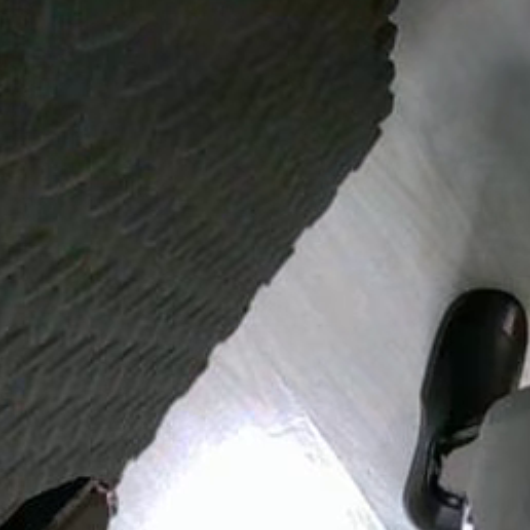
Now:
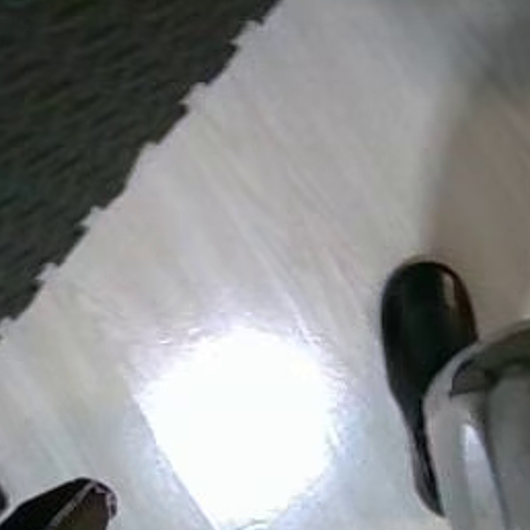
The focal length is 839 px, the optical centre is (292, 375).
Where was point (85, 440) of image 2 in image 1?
out of view
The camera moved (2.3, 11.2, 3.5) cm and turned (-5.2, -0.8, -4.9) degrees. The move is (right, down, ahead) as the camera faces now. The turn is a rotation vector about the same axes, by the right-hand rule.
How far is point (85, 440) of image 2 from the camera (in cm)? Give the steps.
Same point in image 1: out of view, so can't triangulate
Depth by eye ≈ 66.3 cm
